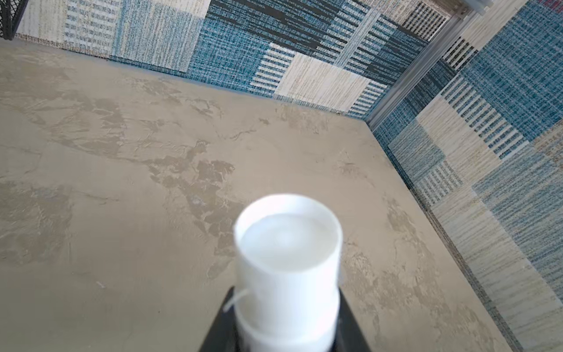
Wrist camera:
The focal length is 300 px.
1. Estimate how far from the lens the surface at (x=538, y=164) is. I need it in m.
0.573 meters.
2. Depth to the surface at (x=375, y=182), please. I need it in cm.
67.0 centimeters.
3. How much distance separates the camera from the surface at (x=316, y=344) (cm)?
7.1 centimeters.
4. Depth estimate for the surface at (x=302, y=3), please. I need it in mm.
537 millimeters.
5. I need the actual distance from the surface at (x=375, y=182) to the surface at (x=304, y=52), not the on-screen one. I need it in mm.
316 millimeters.
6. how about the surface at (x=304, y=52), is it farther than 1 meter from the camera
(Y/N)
N.
